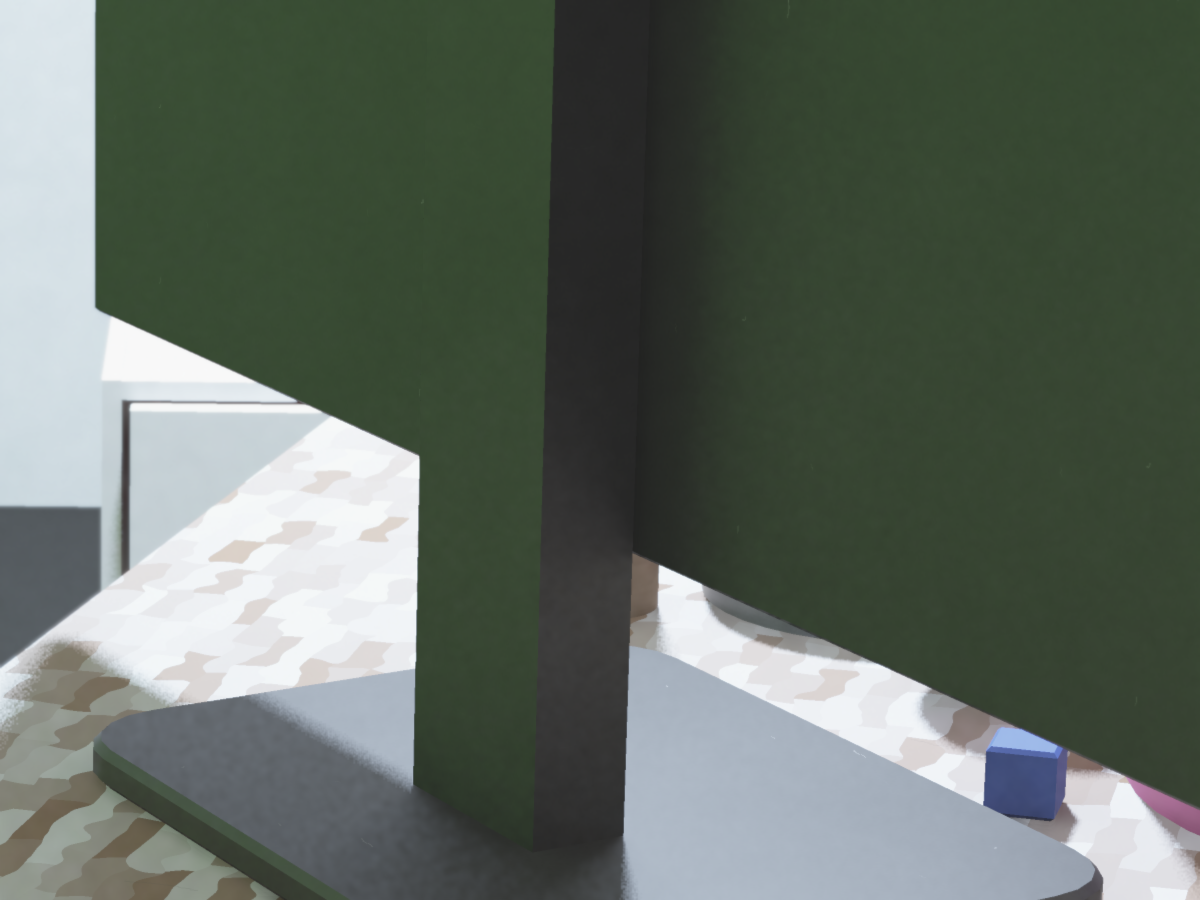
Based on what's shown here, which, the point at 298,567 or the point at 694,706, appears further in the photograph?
the point at 298,567

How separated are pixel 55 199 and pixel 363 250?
10.408ft

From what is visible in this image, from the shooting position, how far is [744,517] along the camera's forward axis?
1014 mm

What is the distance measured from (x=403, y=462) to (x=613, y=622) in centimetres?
38.7

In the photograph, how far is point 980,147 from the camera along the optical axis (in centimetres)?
92.6

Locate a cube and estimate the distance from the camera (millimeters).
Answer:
[1024, 775], 1117 millimeters

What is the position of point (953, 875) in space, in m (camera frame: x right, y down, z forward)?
(0.081, 0.098, 1.050)

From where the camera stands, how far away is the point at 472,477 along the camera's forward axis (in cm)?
106.1

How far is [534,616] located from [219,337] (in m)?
0.21

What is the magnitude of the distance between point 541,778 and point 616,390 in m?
0.09

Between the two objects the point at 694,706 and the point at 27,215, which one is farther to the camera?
the point at 27,215

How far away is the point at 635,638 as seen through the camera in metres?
1.26

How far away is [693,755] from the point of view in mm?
1129

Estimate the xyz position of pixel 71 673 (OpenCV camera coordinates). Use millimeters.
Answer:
(-140, 59, 1212)

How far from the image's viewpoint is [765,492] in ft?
3.30

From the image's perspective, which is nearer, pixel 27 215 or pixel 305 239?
pixel 305 239

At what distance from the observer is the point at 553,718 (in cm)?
105.1

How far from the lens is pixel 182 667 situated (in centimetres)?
122.0
